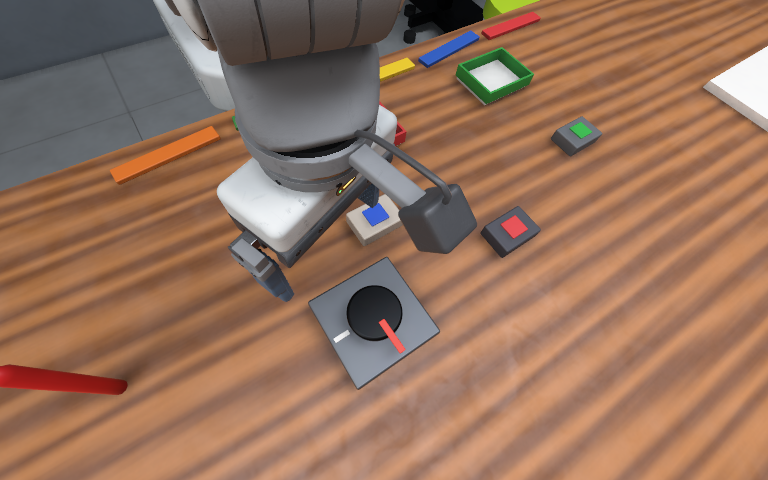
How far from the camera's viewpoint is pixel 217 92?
0.598 metres

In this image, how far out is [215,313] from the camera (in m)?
0.420

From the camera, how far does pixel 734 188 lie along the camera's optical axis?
1.906ft

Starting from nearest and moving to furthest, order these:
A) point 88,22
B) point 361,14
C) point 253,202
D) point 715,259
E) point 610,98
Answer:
point 361,14 < point 253,202 < point 715,259 < point 610,98 < point 88,22

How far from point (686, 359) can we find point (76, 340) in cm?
76.1

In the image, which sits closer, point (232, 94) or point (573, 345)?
point (232, 94)

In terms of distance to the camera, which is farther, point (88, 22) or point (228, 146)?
point (88, 22)

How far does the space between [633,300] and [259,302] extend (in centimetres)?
51.3

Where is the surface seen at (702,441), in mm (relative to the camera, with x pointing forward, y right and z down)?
(394, 376, 238)

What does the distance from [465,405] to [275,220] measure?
33.7 centimetres

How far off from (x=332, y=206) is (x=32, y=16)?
7.169 feet

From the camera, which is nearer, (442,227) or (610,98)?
(442,227)

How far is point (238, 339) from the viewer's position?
1.337 feet

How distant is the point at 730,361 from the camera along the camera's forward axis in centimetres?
44.0

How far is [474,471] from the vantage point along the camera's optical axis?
1.192 ft

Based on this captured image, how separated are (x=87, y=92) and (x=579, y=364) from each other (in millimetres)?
2176

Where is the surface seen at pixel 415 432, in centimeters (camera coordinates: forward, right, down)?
(37.6, 3.5, 21.7)

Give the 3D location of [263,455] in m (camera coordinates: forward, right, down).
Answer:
(0.356, -0.128, 0.230)

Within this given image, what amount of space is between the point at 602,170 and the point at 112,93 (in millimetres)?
2022

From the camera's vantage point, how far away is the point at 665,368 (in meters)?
0.430

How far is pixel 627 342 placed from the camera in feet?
1.449

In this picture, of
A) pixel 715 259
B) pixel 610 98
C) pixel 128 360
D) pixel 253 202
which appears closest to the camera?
pixel 253 202

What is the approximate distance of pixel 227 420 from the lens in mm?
368
